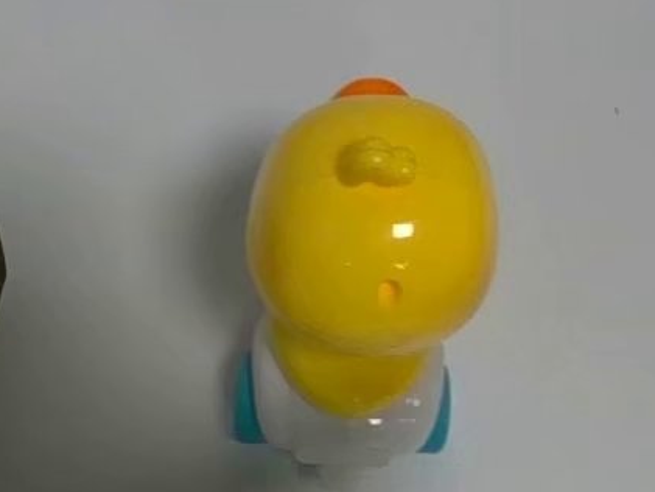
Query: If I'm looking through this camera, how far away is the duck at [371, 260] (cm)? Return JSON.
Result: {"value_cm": 17.5}
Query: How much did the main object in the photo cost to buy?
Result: I can't tell its price from a photo.
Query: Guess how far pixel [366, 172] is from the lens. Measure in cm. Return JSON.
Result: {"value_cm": 17.1}
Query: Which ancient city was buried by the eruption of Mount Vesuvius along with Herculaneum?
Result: Pompeii
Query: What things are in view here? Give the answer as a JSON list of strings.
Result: ["yellow and white toy duck", "dark object cut off at the left edge"]
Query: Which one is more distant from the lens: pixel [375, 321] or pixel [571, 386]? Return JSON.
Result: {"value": "pixel [571, 386]"}
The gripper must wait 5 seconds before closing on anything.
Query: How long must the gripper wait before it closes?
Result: 5 seconds
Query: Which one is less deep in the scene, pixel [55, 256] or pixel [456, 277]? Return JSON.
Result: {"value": "pixel [456, 277]"}
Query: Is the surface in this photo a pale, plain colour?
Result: Yes, it's plain pale grey.
